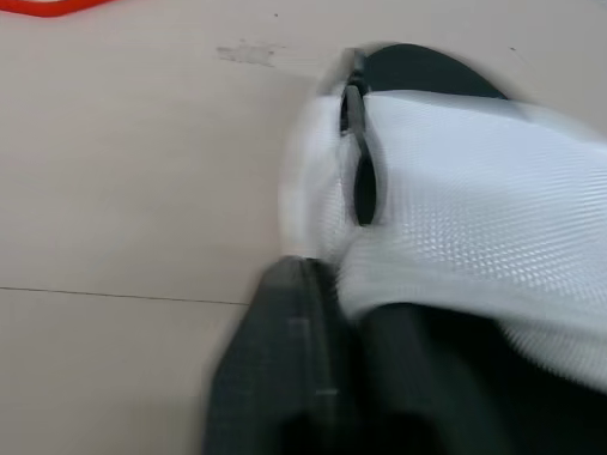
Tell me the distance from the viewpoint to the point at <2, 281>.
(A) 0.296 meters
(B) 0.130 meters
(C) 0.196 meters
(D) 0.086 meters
(B) 0.130 meters
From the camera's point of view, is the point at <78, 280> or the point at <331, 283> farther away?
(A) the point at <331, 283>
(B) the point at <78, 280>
(B) the point at <78, 280>
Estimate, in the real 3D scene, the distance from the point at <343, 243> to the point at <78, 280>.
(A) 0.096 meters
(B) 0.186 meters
(A) 0.096 meters
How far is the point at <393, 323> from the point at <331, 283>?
0.011 meters.
